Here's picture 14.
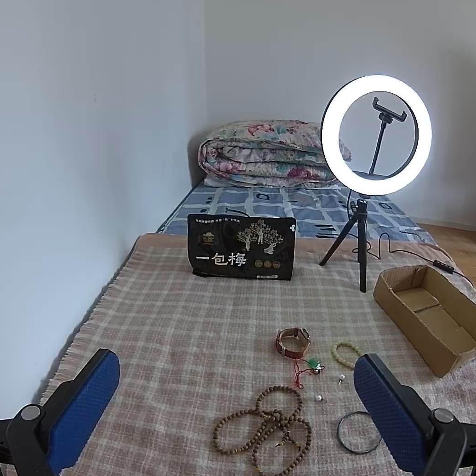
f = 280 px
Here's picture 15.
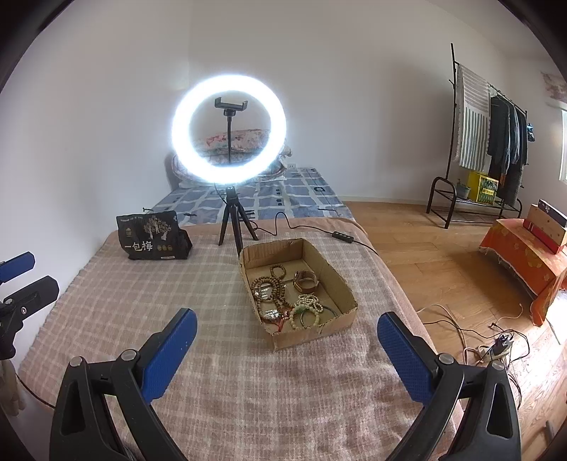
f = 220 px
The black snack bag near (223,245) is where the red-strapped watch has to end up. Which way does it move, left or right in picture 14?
Left.
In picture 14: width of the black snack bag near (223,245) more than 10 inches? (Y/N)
N.
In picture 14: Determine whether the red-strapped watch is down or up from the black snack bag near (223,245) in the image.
Down.
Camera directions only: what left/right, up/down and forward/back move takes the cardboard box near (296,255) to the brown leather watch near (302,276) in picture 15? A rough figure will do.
Right: 0 inches, down: 2 inches, back: 3 inches.
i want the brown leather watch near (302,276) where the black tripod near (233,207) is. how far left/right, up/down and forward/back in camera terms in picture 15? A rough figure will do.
Left: 7 inches, up: 7 inches, forward: 2 inches.
